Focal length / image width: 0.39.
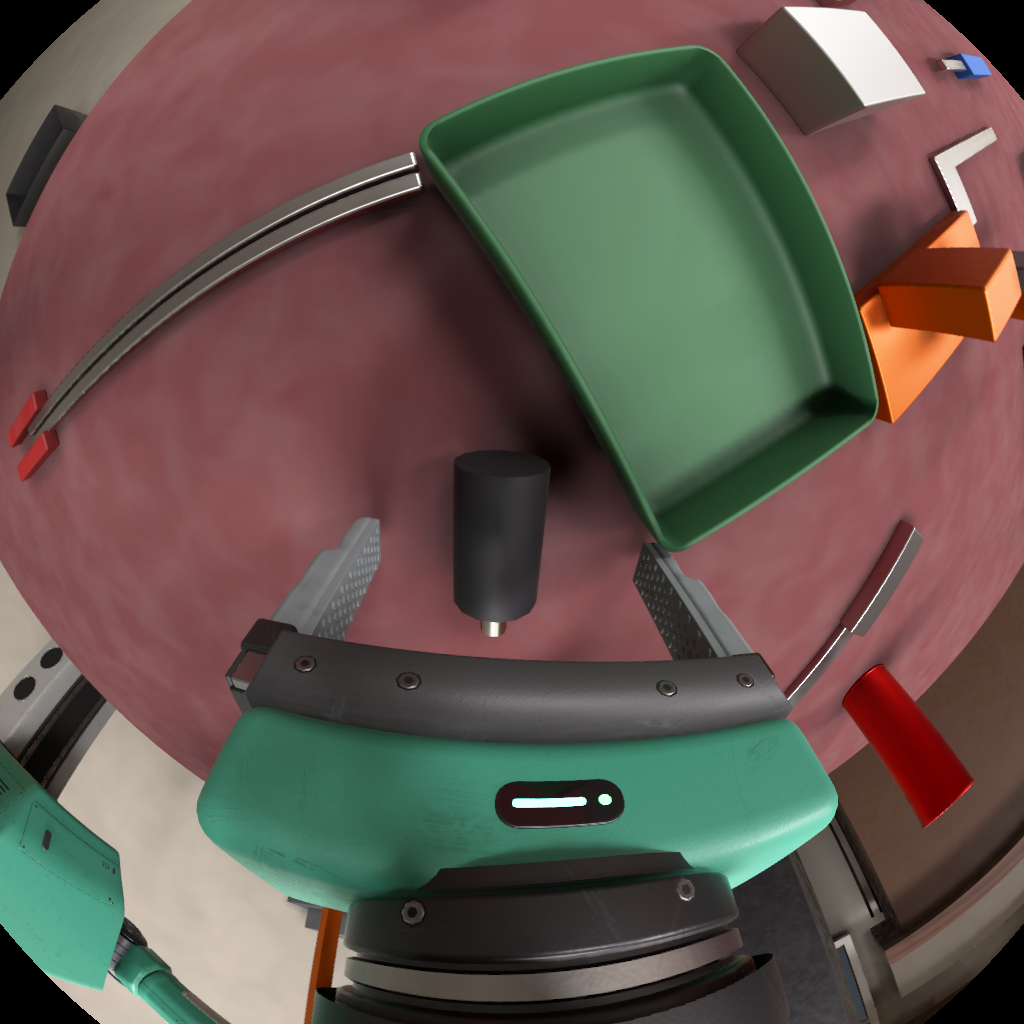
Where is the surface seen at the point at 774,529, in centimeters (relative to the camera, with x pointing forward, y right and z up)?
(18.2, 14.3, -0.9)

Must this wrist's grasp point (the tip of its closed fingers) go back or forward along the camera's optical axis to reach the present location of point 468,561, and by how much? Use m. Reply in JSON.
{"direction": "back", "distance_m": 0.019}

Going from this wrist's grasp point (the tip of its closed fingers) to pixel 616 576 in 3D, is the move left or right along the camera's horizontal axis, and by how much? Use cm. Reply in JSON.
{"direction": "right", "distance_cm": 5.1}

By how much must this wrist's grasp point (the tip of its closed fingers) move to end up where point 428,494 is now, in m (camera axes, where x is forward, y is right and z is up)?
(0.004, -0.036, 0.024)

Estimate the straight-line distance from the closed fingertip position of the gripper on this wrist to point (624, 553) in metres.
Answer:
0.06

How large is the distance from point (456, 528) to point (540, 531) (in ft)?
0.10

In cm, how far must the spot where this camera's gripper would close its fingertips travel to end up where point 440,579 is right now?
4.3

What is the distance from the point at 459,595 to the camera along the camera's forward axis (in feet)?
0.51

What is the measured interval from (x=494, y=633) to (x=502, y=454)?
78mm

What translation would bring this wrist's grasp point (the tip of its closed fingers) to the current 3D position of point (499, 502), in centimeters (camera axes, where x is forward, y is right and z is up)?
(-3.2, -0.4, 2.0)

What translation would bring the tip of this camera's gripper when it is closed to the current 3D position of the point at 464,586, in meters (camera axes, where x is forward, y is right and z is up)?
(-0.013, -0.019, -0.012)

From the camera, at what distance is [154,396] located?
0.14m

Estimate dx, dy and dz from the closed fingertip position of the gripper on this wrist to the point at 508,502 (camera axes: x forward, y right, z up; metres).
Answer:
(-0.031, -0.001, 0.020)

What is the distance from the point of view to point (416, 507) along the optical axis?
0.17m

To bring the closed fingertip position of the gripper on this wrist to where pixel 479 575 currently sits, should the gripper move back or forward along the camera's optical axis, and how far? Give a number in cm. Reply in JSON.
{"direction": "back", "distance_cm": 1.9}

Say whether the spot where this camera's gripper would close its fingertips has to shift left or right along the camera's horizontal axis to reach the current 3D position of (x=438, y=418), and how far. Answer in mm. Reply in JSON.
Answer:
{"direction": "left", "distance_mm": 30}

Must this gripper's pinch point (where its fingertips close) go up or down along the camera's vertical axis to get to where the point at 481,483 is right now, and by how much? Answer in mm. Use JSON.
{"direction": "up", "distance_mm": 26}

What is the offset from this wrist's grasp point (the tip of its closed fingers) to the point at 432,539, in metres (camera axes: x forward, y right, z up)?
(0.013, -0.036, 0.004)

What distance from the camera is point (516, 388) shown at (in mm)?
152
